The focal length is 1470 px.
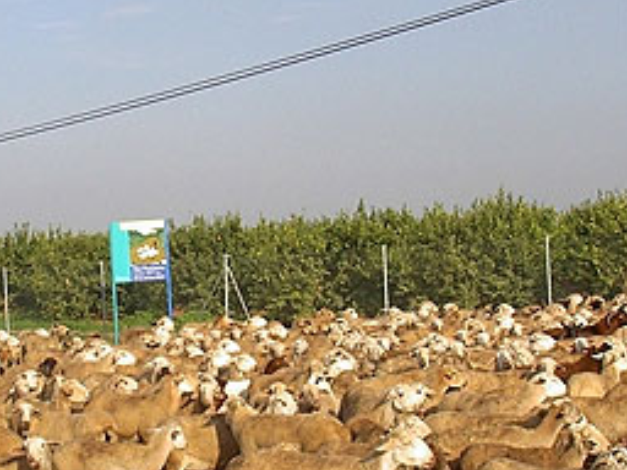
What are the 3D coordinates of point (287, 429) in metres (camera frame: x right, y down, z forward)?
(-0.27, 1.97, 14.90)

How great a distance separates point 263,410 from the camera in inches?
647

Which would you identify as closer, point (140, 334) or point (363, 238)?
point (140, 334)

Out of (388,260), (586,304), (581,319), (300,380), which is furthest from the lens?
(388,260)

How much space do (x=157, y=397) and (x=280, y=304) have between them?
1246 inches

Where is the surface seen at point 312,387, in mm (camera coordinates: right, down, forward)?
(-21, 1820, 17506)

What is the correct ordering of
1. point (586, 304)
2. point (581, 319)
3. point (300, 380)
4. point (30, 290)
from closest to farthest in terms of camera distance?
1. point (300, 380)
2. point (581, 319)
3. point (586, 304)
4. point (30, 290)

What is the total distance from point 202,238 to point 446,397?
141 ft

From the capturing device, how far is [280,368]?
22488 mm

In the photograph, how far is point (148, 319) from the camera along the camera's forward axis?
172 ft

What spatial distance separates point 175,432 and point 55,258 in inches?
1766

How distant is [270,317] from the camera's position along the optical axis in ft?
163

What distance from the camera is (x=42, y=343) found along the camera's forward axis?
29.5 meters

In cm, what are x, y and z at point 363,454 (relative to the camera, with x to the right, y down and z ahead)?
(42, 186, 1254)

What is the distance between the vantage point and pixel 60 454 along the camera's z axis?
561 inches

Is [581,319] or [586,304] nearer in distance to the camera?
[581,319]

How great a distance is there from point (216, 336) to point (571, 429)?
52.4ft

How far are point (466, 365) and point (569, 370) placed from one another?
4.90ft

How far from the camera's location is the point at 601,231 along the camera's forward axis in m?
45.0

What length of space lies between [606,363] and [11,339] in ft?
48.2

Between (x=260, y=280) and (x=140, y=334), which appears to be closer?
(x=140, y=334)

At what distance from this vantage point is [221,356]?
887 inches

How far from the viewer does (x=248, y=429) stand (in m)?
15.1
